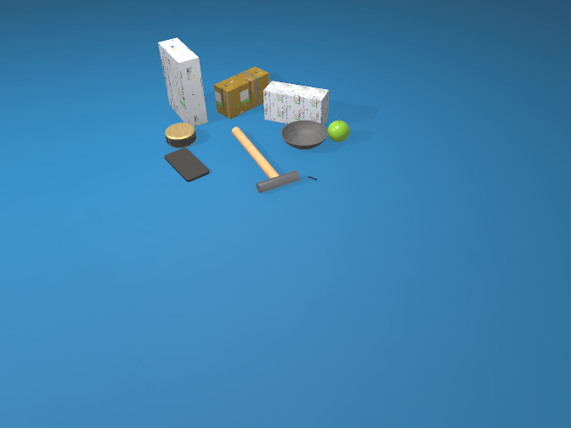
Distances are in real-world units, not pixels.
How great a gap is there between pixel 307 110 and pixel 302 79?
0.306 meters

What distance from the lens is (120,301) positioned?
1.050 metres

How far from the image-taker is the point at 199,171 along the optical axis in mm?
1363

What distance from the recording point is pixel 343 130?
56.13 inches

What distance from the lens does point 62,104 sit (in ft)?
5.464

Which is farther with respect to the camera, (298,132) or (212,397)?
(298,132)

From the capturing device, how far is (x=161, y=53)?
4.967 ft

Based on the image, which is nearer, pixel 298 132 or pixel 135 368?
pixel 135 368

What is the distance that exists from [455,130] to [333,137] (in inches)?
13.85

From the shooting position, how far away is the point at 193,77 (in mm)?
1450

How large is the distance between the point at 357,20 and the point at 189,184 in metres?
1.179

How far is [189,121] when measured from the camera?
1524mm

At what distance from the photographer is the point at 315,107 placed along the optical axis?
1470 mm

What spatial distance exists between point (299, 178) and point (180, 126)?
40.4 centimetres

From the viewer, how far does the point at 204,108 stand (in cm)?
152.5

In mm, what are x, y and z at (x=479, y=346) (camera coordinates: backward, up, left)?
(-956, -239, -349)

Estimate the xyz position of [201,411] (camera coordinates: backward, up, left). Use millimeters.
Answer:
(-869, -329, 140)

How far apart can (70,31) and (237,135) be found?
1129mm

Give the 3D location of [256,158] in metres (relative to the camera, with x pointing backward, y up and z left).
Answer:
(-1.379, 0.147, 0.077)

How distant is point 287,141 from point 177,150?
307mm
